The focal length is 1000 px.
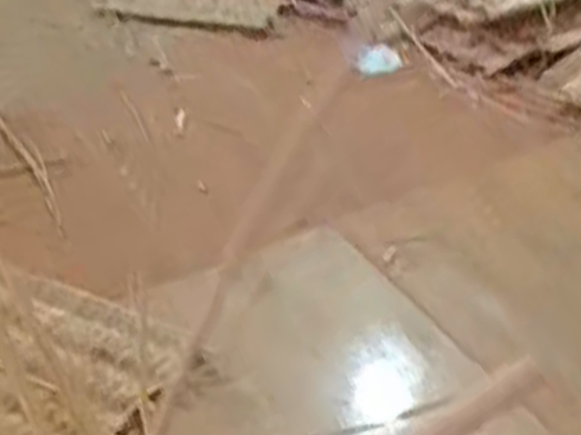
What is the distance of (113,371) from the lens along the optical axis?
3.597ft

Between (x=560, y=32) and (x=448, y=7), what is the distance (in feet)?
0.610

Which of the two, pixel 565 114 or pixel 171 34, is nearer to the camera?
pixel 565 114

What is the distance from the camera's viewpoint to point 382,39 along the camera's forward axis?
66.68 inches

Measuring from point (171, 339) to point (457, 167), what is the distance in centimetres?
55.2

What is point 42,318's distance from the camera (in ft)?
3.723

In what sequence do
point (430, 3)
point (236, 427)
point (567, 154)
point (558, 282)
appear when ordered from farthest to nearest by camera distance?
point (430, 3) → point (567, 154) → point (558, 282) → point (236, 427)

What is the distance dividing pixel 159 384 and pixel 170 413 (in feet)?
0.192

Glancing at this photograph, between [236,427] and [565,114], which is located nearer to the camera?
[236,427]

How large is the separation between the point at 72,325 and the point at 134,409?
133mm

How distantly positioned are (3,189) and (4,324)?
0.335 metres

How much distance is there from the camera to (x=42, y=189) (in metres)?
1.414

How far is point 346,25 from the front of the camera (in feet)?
5.664

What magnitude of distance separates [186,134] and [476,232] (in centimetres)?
52.7

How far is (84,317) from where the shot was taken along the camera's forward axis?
1.152m

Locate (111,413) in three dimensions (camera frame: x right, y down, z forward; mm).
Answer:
(-186, 204, 1052)

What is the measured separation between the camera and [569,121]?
1.506 m

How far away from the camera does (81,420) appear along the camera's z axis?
1035mm

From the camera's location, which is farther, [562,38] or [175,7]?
[175,7]

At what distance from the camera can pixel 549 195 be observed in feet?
4.659

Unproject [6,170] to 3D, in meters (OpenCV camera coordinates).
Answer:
(-0.383, -0.064, 1.374)

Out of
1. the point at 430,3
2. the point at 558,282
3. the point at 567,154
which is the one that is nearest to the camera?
the point at 558,282

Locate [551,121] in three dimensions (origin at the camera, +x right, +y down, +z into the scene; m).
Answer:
(0.398, -0.146, 1.515)
